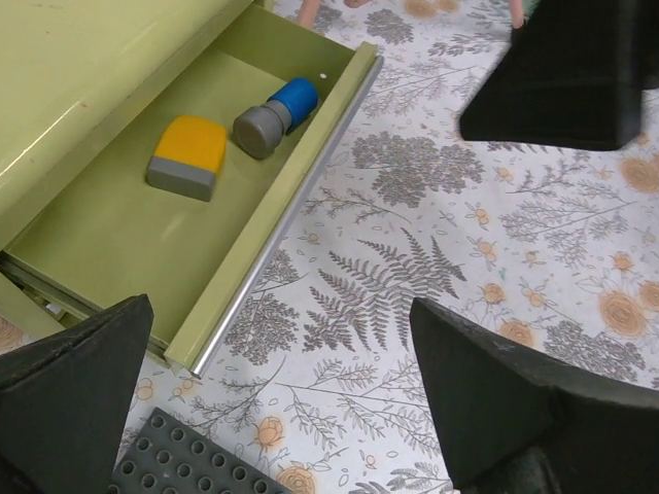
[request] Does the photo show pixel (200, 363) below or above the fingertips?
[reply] In the photo, pixel (200, 363) is below the fingertips.
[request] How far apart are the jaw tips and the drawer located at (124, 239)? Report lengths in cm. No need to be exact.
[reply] That's about 16 centimetres.
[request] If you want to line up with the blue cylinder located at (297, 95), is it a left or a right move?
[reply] My answer: right.
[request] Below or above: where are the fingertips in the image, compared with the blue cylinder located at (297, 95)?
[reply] The fingertips appear below the blue cylinder located at (297, 95) in the image.
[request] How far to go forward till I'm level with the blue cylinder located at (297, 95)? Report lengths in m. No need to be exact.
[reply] Approximately 0.21 metres.
